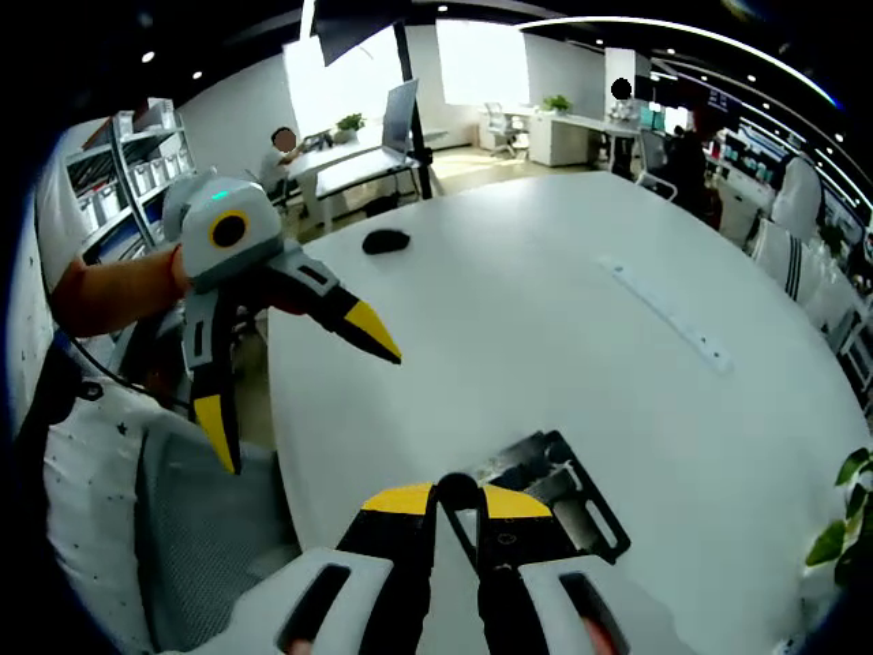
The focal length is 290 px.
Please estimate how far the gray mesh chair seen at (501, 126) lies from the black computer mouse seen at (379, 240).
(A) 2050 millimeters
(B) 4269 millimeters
(B)
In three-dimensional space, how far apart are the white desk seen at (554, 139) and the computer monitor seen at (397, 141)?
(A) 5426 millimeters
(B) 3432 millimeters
(B)
